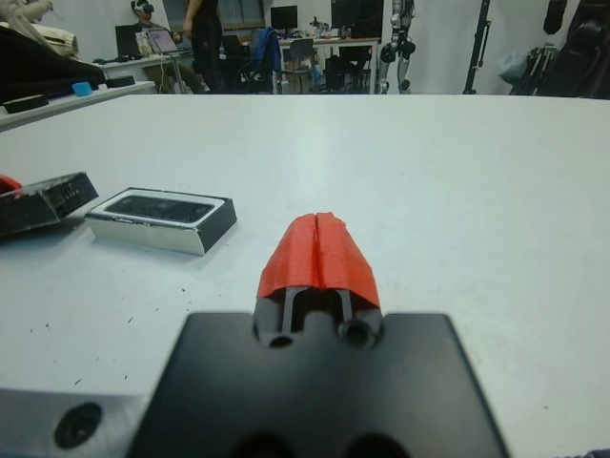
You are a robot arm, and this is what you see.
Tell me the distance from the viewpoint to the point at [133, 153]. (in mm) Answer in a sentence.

In this image, the depth of the point at [133, 153] is roughly 406 millimeters.

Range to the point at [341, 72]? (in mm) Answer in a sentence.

As far as I can tell, the point at [341, 72] is 2654 millimeters from the camera.

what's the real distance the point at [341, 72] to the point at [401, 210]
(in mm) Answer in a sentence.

The point at [341, 72] and the point at [401, 210] sit about 2905 millimeters from each other.

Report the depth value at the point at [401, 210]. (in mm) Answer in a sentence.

Measured from the camera, the point at [401, 210] is 235 millimeters away.

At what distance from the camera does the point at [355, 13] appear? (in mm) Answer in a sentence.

In this image, the depth of the point at [355, 13] is roughly 2283 millimeters.

